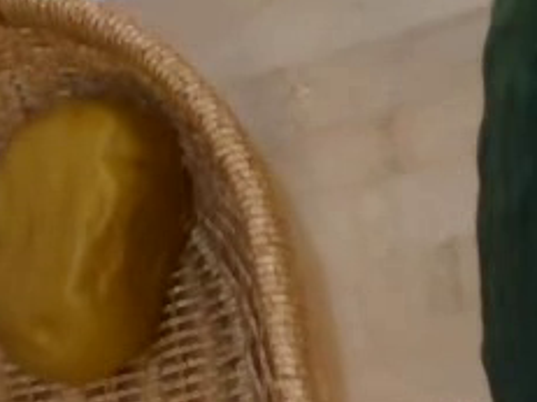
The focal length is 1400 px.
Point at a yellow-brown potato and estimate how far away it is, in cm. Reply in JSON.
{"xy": [77, 235], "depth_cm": 42.9}
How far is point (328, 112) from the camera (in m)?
0.467
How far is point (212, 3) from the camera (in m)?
0.491
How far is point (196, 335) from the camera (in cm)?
46.3
